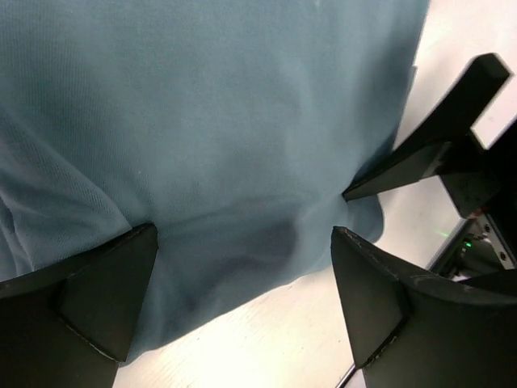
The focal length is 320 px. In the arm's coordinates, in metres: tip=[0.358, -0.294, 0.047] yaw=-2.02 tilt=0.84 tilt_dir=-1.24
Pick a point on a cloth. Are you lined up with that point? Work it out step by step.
Cloth: at (220, 121)
Going straight down, the gripper lands at: (210, 215)
Offset right in the picture ≈ 0.004 m
Offset up in the picture ≈ 0.050 m
Picture right, in the arm's axes = (cos(yaw), sin(yaw)) = (cos(-2.02), sin(-2.02)) = (-0.434, -0.901)
Picture up, in the arm's axes = (-sin(yaw), cos(yaw)) = (0.901, -0.434)
Move = offset right × picture right + offset up × picture up = 0.004 × (-0.434, -0.901) + 0.050 × (0.901, -0.434) = (0.043, -0.025) m
Goal = tip + move = (0.358, -0.294) + (0.043, -0.025) = (0.401, -0.319) m
Distance to move = √(0.043² + (-0.025)²) = 0.050 m
Lined up (within 0.02 m)? 0.050 ≥ 0.02, so no
